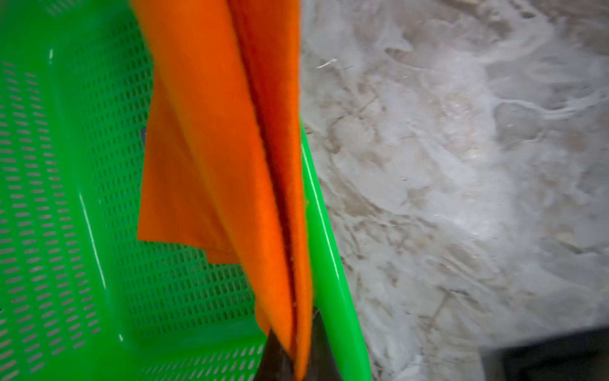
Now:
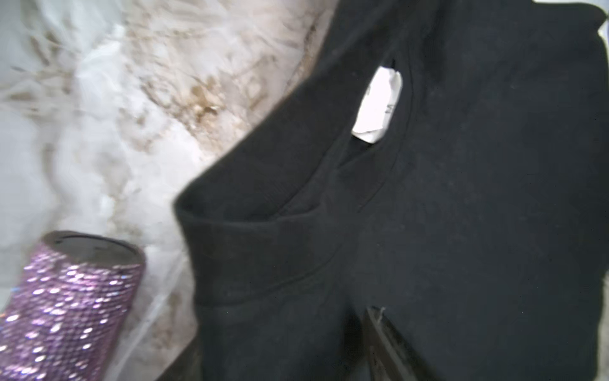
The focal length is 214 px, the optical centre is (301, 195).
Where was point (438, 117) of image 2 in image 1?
out of view
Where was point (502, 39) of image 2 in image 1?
out of view
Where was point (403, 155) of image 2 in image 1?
out of view
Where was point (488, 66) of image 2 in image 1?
out of view
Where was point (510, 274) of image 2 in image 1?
out of view
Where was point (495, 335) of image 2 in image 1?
out of view
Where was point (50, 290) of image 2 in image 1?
out of view
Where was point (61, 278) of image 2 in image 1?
out of view
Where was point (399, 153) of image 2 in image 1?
out of view
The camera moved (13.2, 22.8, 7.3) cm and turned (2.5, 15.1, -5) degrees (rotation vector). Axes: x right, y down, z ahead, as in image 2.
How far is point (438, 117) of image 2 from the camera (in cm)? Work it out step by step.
Match in image 1: out of view, so can't triangulate
Estimated depth ≈ 11.1 cm
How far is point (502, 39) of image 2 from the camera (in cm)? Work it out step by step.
Match in image 1: out of view, so can't triangulate
Estimated depth ≈ 11.5 cm
